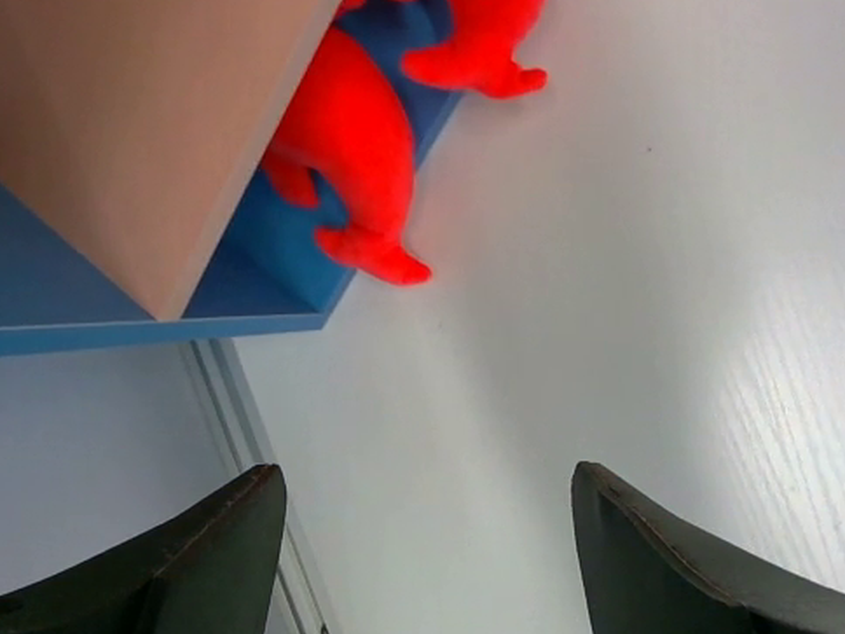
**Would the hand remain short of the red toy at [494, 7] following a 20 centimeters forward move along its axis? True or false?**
true

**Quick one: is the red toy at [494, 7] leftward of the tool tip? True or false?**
false

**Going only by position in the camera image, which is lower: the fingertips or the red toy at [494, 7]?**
the fingertips

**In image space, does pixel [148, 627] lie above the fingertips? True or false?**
false

